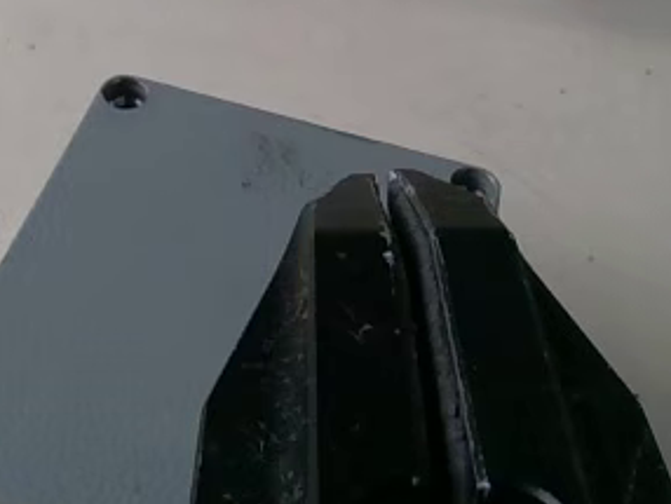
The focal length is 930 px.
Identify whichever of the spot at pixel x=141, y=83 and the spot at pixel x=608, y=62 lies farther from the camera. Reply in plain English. The spot at pixel x=608, y=62.
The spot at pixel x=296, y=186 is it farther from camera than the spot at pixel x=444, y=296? Yes
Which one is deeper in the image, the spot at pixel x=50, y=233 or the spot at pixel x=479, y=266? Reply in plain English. I think the spot at pixel x=50, y=233.
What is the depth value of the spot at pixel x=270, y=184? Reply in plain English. I'd estimate 6 inches.
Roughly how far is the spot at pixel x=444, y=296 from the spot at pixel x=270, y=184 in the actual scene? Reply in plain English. 3 inches
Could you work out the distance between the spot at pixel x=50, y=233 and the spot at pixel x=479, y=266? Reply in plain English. Estimated: 3 inches.
